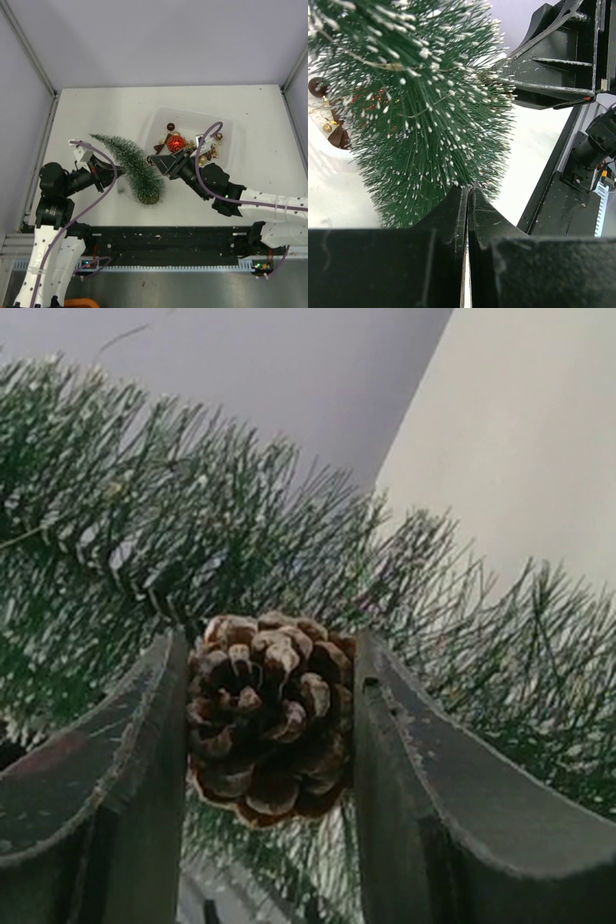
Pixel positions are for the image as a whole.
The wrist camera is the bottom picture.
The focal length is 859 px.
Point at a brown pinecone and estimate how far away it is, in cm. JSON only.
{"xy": [271, 715], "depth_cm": 13.9}
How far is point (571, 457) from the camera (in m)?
0.524
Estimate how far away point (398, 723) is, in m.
0.102
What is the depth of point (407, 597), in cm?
20.1
